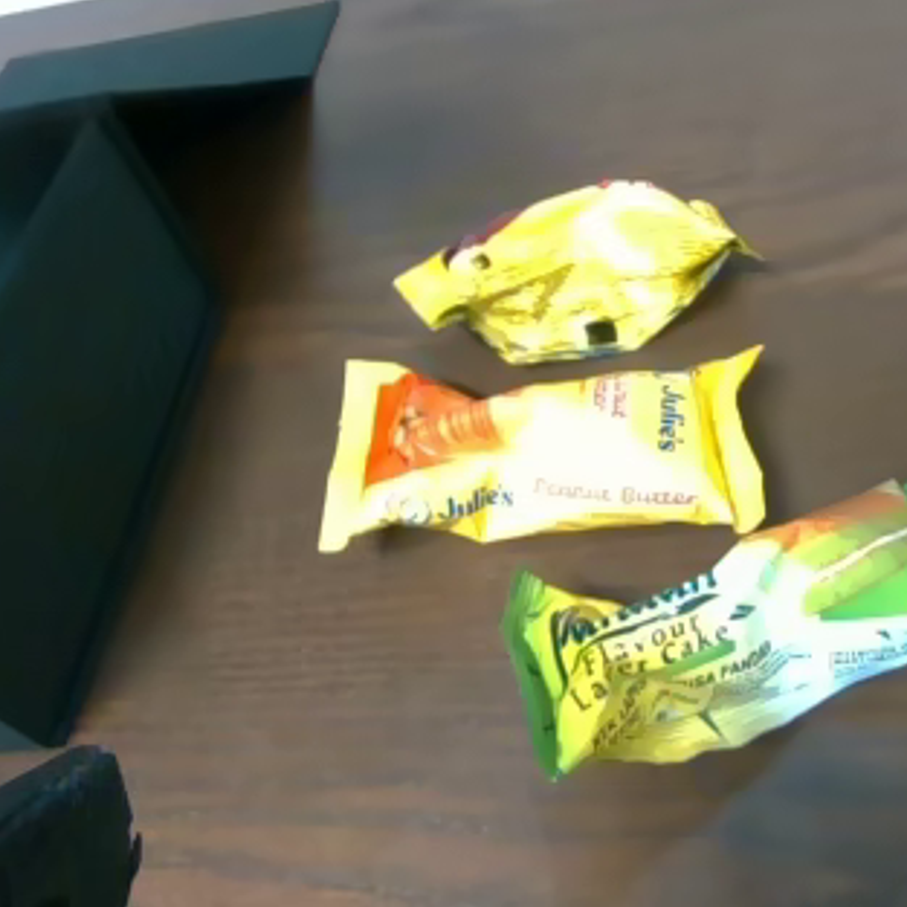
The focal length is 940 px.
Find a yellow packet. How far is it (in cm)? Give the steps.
Location: (601, 450)
Endpoints: (336, 456), (745, 440)
Apparent span = √((745 − 336)² + (456 − 440)²) = 409 px
Actual span ≈ 11.4 cm
Depth = focal length × actual span ÷ apparent span = 940 × 11.4 ÷ 409 = 26.2 cm
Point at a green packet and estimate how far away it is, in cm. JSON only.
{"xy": [853, 589], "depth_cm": 20.9}
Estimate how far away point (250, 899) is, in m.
0.212
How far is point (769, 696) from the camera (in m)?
0.216
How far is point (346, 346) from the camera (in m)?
0.322
